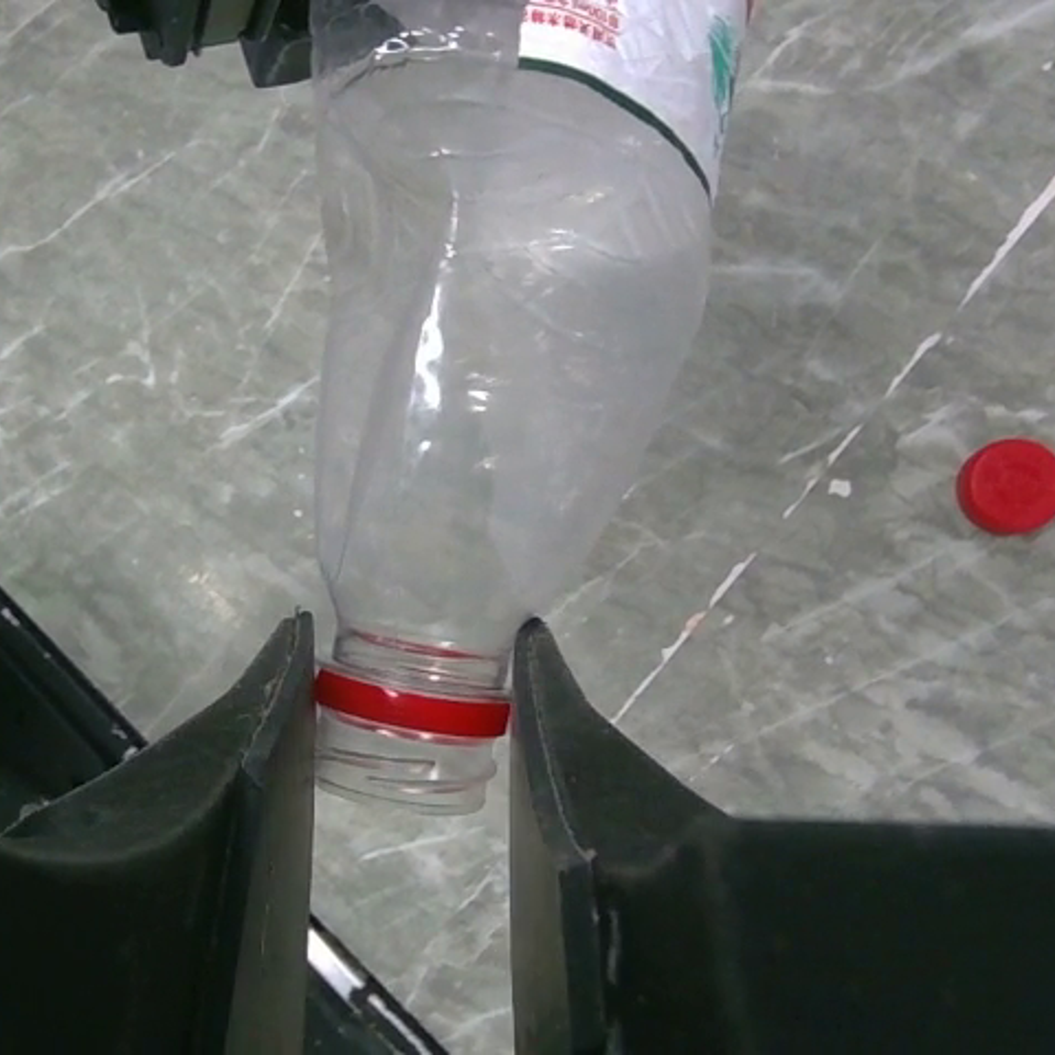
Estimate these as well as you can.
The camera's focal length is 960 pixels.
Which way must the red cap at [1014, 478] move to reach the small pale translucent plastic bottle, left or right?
Left.

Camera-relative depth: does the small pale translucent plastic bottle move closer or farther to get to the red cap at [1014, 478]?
Farther.

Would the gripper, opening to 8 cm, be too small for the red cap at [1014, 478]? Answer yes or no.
No.

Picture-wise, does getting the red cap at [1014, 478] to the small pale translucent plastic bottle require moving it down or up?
Up.

